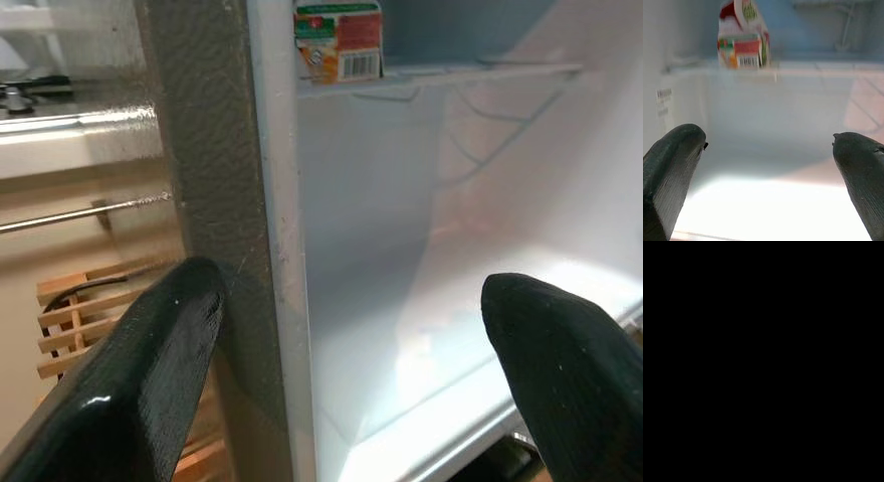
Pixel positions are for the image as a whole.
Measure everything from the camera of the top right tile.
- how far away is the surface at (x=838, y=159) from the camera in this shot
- 98 millimeters.
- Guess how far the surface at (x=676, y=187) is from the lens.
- 70 millimeters.
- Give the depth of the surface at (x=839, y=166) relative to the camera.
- 98 millimeters.
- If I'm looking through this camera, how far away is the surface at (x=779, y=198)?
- 295 millimeters.
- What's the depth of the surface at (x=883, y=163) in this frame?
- 69 millimeters.
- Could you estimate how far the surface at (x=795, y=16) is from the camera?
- 409 millimeters.
